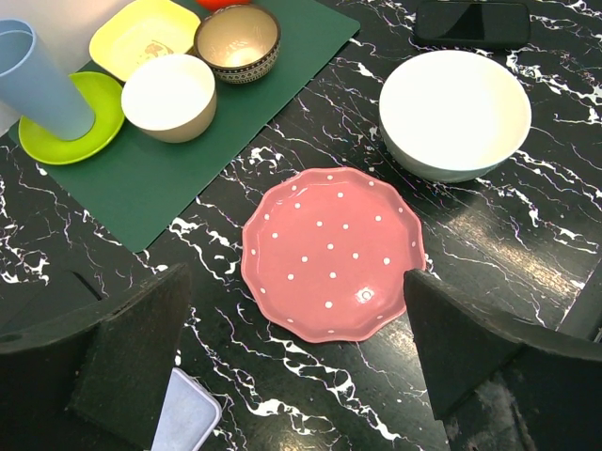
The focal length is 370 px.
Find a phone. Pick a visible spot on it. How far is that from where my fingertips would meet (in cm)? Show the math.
Where the fingertips would meet: pixel (297, 276), depth: about 14.9 cm
Phone: pixel (463, 23), depth: about 51.1 cm
Forward = object depth - fingertip depth = 51.1 - 14.9 = 36.2 cm
Right of the fingertips: about 22.9 cm
Down from the fingertips: about -30.9 cm
Distance = sqrt(forward^2 + right^2 + down^2) = sqrt(36.2^2 + 22.9^2 + (-30.9)^2) = 52.8 cm
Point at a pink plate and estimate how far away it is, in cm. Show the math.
Position in the image: (333, 237)
Edges: (243, 258), (424, 252)
Apparent span = sqrt((424 - 243)^2 + (258 - 252)^2) = 181 px
Actual span: about 19.1 cm
Distance from the camera = focal length * actual span / apparent span = 370 * 19.1 / 181 = 39.0 cm
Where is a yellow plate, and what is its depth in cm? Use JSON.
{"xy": [151, 28], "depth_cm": 55.0}
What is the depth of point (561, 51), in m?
0.48
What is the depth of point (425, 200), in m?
0.43
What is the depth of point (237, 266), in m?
0.42
